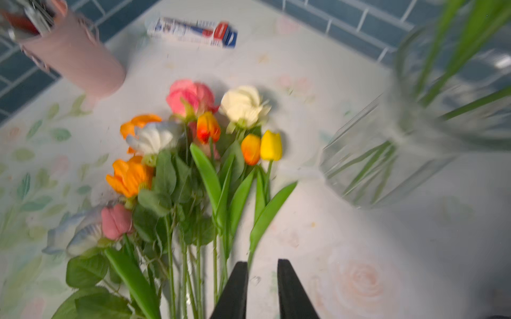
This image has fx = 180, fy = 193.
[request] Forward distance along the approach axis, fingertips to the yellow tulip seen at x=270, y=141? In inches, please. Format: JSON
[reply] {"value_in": 7.1}
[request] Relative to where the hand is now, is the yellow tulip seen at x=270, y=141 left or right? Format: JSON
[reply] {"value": "right"}
